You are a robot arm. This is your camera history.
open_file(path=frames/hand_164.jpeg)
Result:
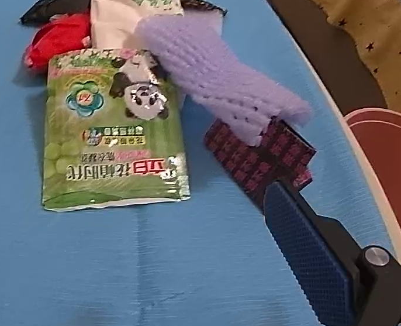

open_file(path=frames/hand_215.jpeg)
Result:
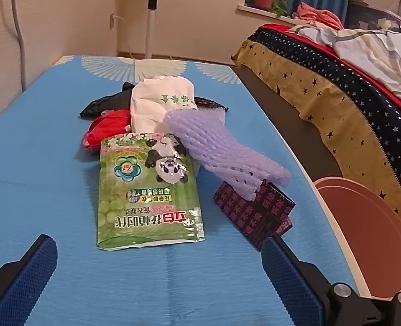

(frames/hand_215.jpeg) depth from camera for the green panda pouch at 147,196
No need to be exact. roughly 10 inches
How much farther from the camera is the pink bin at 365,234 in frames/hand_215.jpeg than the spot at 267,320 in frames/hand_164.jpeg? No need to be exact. 9 inches
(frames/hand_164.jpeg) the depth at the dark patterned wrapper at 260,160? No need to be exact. roughly 10 inches
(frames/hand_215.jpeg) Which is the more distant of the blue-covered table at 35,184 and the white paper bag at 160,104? the white paper bag
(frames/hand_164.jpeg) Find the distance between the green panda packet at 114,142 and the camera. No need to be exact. roughly 10 inches
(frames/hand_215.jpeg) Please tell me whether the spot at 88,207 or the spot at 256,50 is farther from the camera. the spot at 256,50
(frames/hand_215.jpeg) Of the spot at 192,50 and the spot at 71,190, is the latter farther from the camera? no
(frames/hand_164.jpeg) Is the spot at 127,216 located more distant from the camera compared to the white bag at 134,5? no
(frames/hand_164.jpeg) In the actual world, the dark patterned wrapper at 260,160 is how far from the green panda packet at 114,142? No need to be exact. roughly 4 inches
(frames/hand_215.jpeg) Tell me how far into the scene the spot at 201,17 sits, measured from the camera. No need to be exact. roughly 57 inches
